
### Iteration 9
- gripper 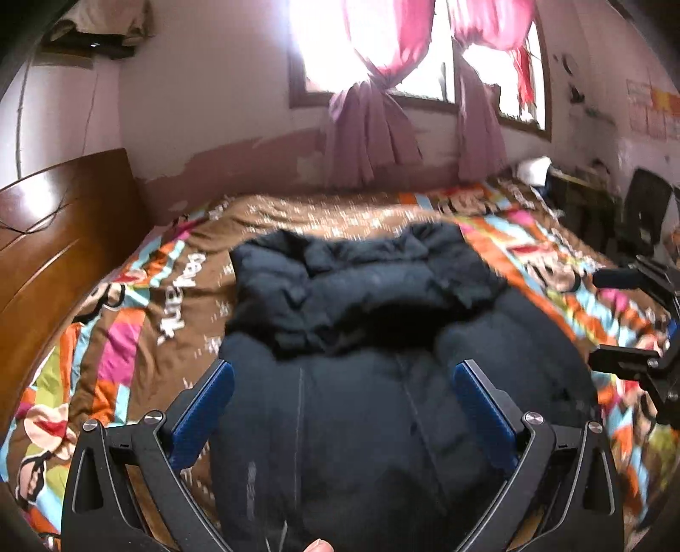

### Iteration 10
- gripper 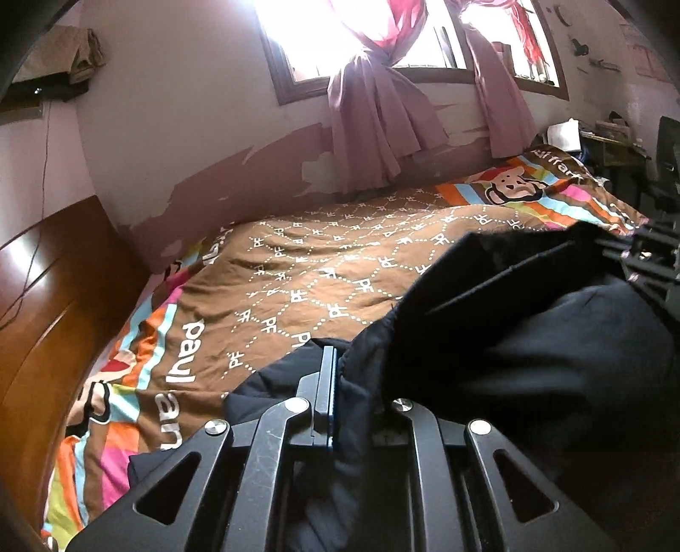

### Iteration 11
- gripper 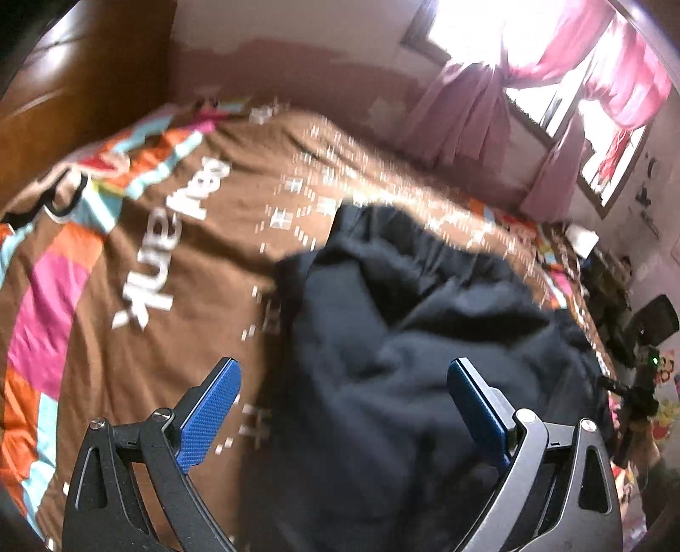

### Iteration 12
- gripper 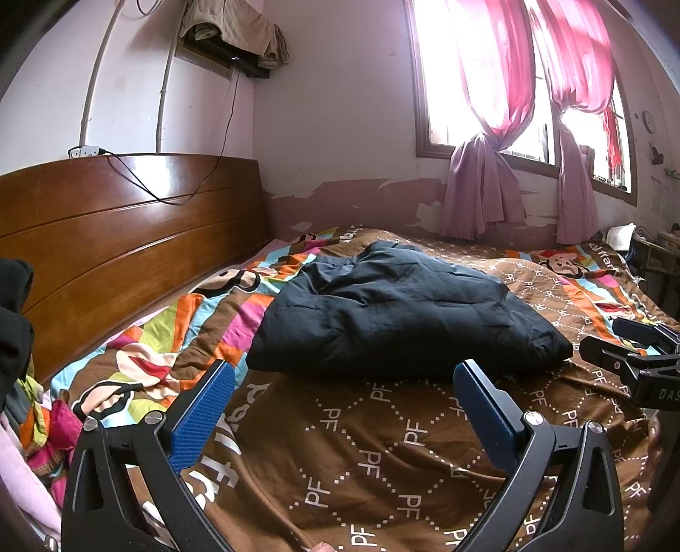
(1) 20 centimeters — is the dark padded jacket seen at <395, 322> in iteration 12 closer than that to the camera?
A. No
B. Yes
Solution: A
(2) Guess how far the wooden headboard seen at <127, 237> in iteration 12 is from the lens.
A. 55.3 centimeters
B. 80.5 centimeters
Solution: A
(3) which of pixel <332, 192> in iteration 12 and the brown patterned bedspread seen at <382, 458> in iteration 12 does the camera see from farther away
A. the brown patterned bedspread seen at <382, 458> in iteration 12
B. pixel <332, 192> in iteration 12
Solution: B
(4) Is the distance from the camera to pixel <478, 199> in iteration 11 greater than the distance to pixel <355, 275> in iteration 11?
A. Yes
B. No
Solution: A
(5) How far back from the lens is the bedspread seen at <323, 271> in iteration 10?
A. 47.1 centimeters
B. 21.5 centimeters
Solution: A
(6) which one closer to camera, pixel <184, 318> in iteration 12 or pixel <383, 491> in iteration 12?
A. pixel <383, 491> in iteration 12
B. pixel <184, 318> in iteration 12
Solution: A
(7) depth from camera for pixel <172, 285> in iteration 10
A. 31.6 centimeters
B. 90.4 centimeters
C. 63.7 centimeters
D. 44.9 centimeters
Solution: C
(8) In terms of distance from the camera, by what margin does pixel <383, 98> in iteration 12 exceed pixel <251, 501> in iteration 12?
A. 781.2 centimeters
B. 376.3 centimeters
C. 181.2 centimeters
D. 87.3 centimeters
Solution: D
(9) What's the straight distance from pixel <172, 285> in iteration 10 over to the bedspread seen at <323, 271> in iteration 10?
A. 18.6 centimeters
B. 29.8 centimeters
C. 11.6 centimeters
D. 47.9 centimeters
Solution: D
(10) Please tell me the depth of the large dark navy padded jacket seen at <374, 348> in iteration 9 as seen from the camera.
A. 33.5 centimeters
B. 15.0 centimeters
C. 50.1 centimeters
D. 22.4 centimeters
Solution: A
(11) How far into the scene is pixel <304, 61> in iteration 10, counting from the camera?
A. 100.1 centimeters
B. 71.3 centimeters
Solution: B
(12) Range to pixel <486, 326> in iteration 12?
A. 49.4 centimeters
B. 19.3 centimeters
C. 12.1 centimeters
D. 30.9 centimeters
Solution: D
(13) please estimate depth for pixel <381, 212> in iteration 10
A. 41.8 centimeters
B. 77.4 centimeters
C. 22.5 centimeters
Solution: B
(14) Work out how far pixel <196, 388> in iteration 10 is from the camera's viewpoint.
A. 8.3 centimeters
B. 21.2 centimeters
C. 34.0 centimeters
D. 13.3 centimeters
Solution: C
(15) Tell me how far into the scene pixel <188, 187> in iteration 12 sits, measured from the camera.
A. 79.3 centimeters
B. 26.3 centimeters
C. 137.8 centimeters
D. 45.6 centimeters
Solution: A
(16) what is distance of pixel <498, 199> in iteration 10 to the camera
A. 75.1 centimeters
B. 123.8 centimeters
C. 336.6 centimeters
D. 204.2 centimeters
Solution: A
